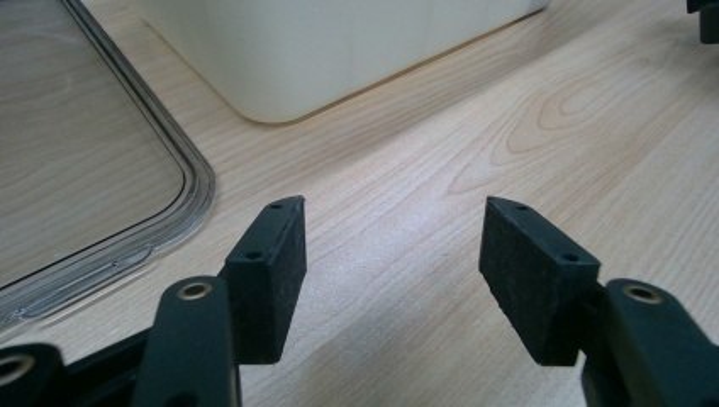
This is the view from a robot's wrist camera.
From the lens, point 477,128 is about 7.7 in away.
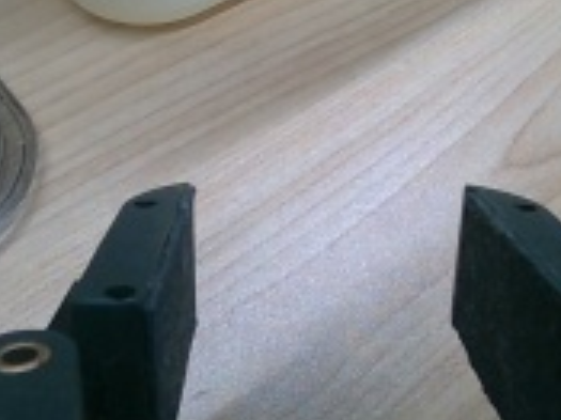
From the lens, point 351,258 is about 5.5 in away.
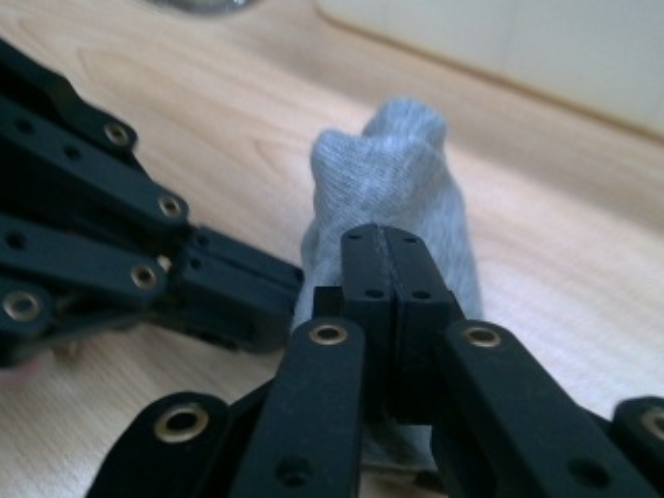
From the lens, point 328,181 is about 3.6 in away.
